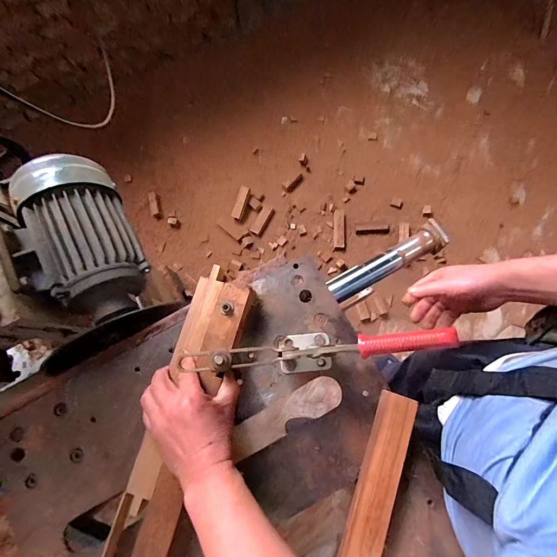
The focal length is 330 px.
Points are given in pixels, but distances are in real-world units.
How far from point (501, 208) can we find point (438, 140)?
39.7 cm

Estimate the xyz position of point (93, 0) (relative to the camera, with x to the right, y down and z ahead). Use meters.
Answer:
(-0.773, -1.158, 1.369)

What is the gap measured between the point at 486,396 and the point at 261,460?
0.28 m

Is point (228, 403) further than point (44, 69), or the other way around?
point (44, 69)

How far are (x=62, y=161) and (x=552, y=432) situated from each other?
73.0 centimetres

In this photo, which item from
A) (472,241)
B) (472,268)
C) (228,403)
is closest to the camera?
(228,403)

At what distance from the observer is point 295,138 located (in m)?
1.49

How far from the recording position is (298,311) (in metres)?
0.47

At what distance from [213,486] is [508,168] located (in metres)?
1.66

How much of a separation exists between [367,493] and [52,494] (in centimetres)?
40.0

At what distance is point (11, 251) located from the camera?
51.7 cm

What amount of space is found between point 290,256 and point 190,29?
1250mm

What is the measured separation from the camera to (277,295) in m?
0.47

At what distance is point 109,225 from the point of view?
56.0 centimetres

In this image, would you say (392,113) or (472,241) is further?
(392,113)

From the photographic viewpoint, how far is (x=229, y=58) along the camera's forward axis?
1.82m

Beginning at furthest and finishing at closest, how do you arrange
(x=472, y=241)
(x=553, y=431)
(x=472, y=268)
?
(x=472, y=241)
(x=472, y=268)
(x=553, y=431)

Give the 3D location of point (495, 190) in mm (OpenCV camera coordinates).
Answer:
(914, -372, 1383)

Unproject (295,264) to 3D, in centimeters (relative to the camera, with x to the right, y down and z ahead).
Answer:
(2.4, -2.0, 48.5)

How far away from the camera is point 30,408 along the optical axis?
454mm

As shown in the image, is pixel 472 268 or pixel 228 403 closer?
pixel 228 403

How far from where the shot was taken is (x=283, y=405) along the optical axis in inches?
17.37

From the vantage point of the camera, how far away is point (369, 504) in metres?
0.39
